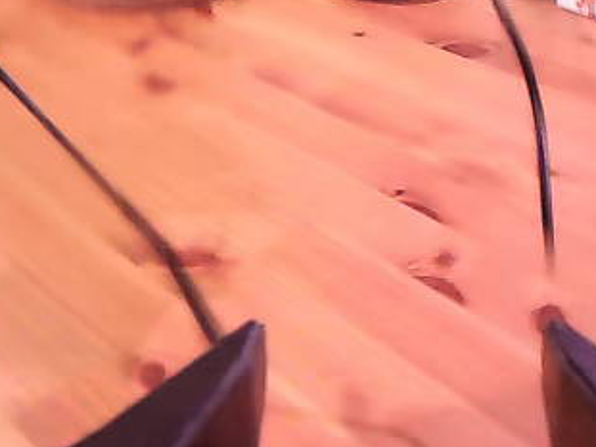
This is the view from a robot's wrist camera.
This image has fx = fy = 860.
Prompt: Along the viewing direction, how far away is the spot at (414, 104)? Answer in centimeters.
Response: 61.0

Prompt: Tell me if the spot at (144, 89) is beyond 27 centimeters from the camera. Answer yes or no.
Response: Yes.

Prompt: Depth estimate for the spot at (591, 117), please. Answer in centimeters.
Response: 58.5

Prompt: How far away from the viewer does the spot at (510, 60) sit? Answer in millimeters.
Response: 667

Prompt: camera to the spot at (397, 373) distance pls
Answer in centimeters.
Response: 39.5

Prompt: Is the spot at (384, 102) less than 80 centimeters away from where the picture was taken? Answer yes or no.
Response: Yes.

